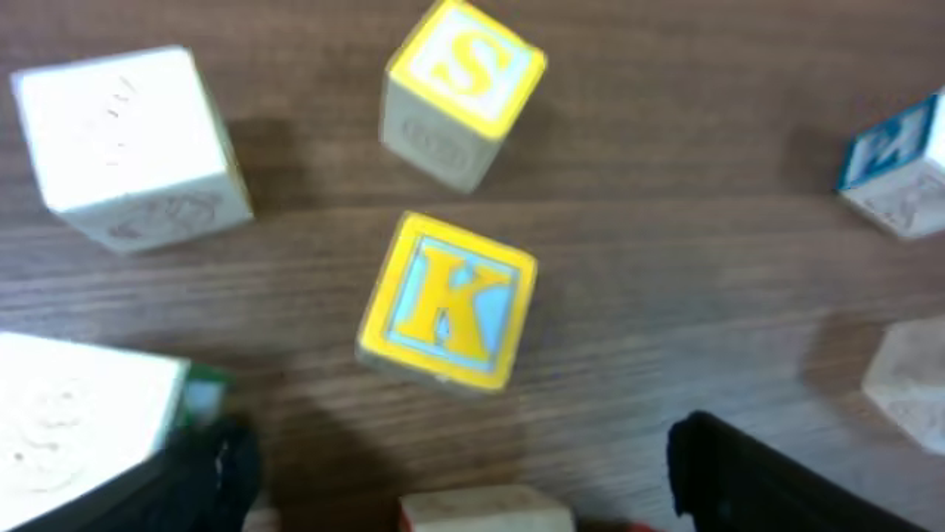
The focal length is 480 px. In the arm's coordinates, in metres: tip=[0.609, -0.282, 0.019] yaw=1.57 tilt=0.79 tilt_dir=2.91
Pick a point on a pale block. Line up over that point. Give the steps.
Pale block: at (136, 169)
Going straight down, the gripper lands at: (444, 432)
Gap right in the picture ~ -0.068 m
Gap up in the picture ~ 0.049 m
Picture right, in the arm's axes = (cos(yaw), sin(yaw)) = (cos(1.57), sin(1.57)) = (0.001, 1.000)
Picture up, in the arm's axes = (-sin(yaw), cos(yaw)) = (-1.000, 0.001)
Move = gap right * picture right + gap up * picture up = -0.068 * (0.001, 1.000) + 0.049 * (-1.000, 0.001) = (-0.049, -0.068) m
Target = tip + move = (0.609, -0.282) + (-0.049, -0.068) = (0.560, -0.350) m
Distance to move = sqrt((-0.049)**2 + (-0.068)**2) = 0.084 m
Already lined up (within 0.02 m)? 0.084 >= 0.02, so no
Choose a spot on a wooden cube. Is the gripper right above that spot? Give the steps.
Wooden cube: at (464, 68)
Going straight down, the gripper lands at: (444, 432)
Gap right in the picture ~ -0.004 m
Gap up in the picture ~ 0.084 m
Picture right, in the arm's axes = (cos(yaw), sin(yaw)) = (cos(1.57), sin(1.57)) = (0.001, 1.000)
Picture up, in the arm's axes = (-sin(yaw), cos(yaw)) = (-1.000, 0.001)
Move = gap right * picture right + gap up * picture up = -0.004 * (0.001, 1.000) + 0.084 * (-1.000, 0.001) = (-0.084, -0.004) m
Target = tip + move = (0.609, -0.282) + (-0.084, -0.004) = (0.525, -0.286) m
Distance to move = sqrt((-0.084)**2 + (-0.004)**2) = 0.084 m
Lined up (within 0.02 m)? 0.084 >= 0.02, so no
